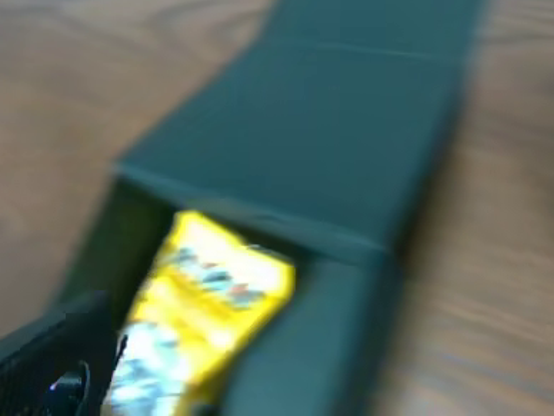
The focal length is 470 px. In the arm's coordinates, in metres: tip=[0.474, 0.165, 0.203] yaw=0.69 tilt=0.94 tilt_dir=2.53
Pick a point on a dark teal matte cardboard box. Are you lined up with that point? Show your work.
Dark teal matte cardboard box: at (297, 150)
Going straight down, the gripper lands at: (456, 366)
Gap right in the image ≈ -0.079 m
Gap up in the image ≈ 0.125 m
Image right, in the arm's axes = (cos(yaw), sin(yaw)) = (cos(0.69), sin(0.69)) = (0.771, 0.637)
Image up, in the arm's axes = (-sin(yaw), cos(yaw)) = (-0.637, 0.771)
Move = gap right × image right + gap up × image up = -0.079 × (0.771, 0.637) + 0.125 × (-0.637, 0.771) = (-0.141, 0.046) m
New position = tip + move = (0.474, 0.165) + (-0.141, 0.046) = (0.333, 0.211) m
Length of the move = √((-0.141)² + 0.046²) = 0.148 m
Lined up (within 0.02 m)? 0.148 ≥ 0.02, so no
